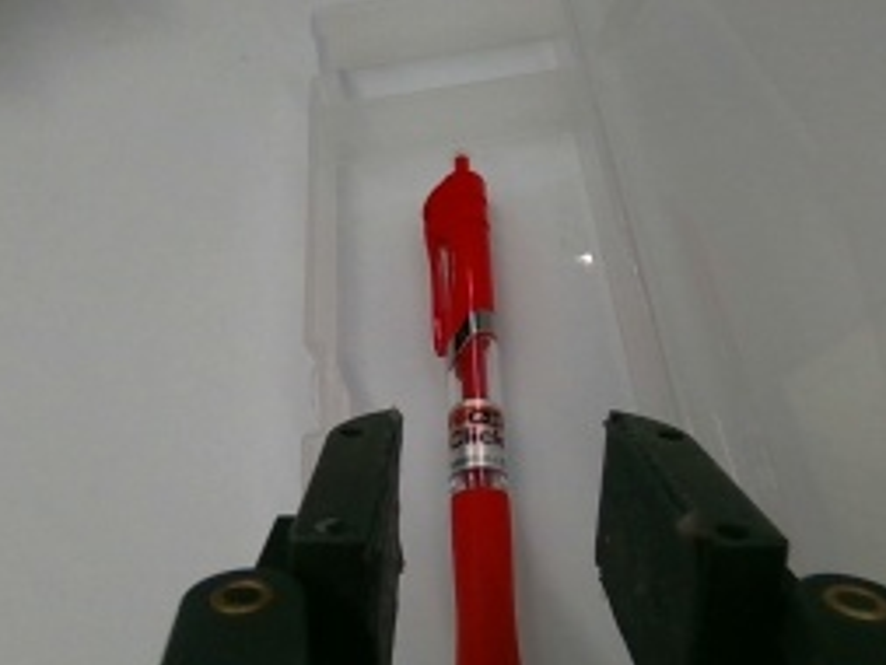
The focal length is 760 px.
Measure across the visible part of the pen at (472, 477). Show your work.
Actual span: about 1.1 cm
Edge pixels: (450, 480), (506, 475)
Apparent span = sqrt((506 - 450)^2 + (480 - 475)^2) = 56 px
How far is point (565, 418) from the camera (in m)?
0.17
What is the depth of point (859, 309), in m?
0.17
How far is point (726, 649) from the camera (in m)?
0.07
